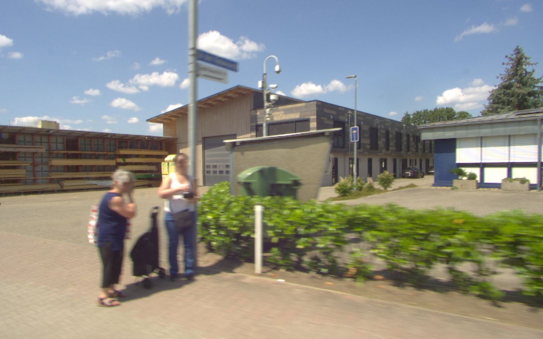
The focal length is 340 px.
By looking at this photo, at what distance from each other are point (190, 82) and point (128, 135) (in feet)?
116

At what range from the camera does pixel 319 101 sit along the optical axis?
30380 mm

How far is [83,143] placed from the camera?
35278mm

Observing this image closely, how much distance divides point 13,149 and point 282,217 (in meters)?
33.3

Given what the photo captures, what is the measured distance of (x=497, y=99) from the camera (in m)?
37.2

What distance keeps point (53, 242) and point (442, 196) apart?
15.0 meters

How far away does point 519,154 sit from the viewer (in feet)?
55.7

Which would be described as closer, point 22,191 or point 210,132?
point 22,191

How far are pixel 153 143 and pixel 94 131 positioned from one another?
9.24 metres

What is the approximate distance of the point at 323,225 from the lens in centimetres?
426

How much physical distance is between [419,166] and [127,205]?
194 feet

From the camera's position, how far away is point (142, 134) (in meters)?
45.4

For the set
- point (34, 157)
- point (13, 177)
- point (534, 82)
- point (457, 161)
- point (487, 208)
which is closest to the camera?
point (487, 208)

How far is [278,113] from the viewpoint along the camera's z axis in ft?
106

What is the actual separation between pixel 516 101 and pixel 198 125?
4063cm

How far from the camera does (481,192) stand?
16772 mm

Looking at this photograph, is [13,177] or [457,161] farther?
[13,177]

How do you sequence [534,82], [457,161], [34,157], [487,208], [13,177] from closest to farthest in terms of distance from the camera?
[487,208], [457,161], [13,177], [34,157], [534,82]

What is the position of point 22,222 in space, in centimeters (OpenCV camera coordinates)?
(-674, 139, 883)

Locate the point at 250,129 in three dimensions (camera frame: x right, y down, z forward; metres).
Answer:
(-2.14, -3.86, 34.59)

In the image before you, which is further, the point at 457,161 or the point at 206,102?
the point at 206,102

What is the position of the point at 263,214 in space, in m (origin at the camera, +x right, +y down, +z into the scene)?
(-0.12, 0.60, 4.81)

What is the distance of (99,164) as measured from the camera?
35305 millimetres
